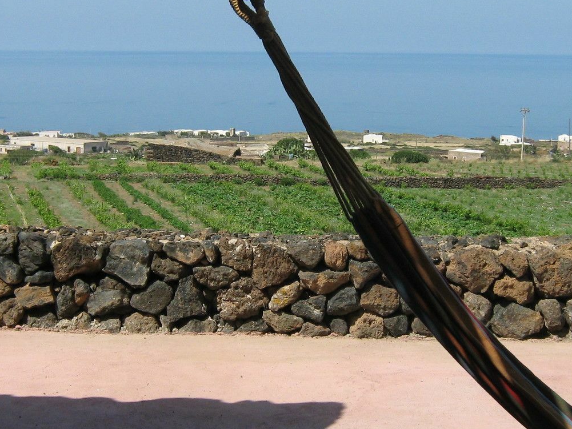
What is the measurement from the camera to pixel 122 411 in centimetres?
664

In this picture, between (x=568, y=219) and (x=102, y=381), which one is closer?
(x=102, y=381)

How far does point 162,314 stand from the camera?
28.6 feet

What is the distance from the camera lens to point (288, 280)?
866 centimetres

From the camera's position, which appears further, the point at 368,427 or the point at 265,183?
the point at 265,183

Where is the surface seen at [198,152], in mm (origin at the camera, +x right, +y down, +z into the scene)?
(-3088, -2181, 36080)

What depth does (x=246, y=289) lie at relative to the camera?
8.68m

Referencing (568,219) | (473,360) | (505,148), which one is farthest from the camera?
(505,148)

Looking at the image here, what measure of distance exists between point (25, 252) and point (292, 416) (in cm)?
325

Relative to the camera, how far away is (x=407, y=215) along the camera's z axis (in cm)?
2221

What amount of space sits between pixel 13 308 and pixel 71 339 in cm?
67

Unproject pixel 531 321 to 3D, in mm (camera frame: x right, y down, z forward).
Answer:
(2061, 901, 8518)

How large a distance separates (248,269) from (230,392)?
68.6 inches

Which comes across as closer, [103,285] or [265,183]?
[103,285]

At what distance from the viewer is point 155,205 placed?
23.6m

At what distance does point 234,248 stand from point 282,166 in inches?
956

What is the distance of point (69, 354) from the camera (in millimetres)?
8000

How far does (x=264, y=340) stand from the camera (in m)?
8.50

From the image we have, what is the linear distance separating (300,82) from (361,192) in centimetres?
44

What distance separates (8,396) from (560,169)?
31.2 metres

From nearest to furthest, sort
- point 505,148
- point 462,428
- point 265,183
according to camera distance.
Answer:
point 462,428 → point 265,183 → point 505,148

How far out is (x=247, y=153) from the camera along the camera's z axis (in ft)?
130

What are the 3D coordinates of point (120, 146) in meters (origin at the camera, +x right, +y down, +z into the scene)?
(-9.48, -3.89, 58.49)
